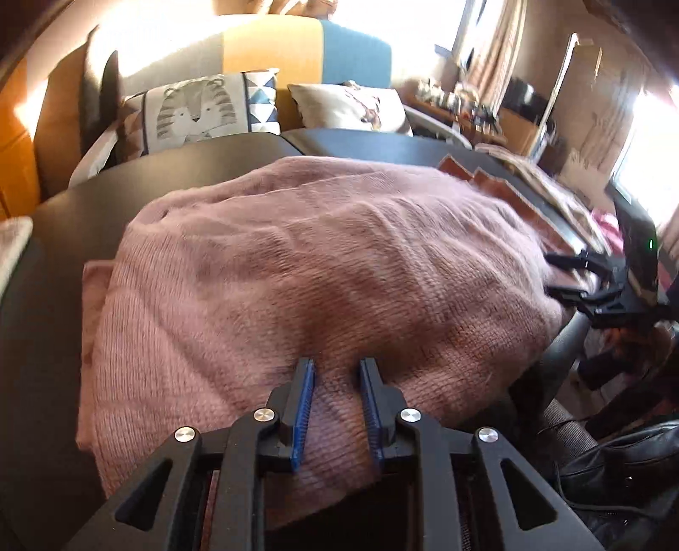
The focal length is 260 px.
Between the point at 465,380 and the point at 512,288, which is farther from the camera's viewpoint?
the point at 512,288

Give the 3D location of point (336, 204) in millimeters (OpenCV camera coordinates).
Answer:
(2, -71, 194)

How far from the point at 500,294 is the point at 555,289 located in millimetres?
129

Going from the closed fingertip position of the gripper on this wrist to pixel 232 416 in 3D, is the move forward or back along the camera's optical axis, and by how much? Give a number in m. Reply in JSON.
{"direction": "back", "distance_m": 0.036}

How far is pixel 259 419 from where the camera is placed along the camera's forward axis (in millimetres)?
74

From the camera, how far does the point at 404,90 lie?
3.895 feet

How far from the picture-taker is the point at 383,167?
0.249 meters

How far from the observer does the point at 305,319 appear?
13.1 cm

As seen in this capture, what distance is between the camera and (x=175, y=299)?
0.125m

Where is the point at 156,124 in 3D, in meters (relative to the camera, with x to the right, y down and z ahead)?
(-0.514, -0.495, 0.497)

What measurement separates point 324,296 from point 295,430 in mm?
77

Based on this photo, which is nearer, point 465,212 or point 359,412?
point 359,412

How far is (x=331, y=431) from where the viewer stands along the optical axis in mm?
99

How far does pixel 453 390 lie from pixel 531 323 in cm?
7.7

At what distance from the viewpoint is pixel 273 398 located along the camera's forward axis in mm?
88

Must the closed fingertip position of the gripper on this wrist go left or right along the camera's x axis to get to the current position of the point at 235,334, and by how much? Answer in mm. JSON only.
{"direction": "left", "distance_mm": 49}

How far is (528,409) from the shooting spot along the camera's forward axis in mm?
152

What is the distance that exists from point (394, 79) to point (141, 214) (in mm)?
1622

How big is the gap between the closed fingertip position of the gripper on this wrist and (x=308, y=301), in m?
0.034

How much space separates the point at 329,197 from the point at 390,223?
62 mm

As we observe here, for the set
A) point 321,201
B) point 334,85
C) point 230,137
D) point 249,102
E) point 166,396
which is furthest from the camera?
point 334,85

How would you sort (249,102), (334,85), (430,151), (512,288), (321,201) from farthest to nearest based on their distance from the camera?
(334,85) → (249,102) → (430,151) → (321,201) → (512,288)

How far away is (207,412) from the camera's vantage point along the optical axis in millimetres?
92

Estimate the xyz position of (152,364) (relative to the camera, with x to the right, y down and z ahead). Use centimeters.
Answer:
(-8.4, 3.2, 9.6)

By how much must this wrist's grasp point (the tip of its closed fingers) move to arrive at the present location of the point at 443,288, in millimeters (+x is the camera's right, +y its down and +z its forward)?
(62, -38, 7)

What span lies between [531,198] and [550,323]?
56.4 cm
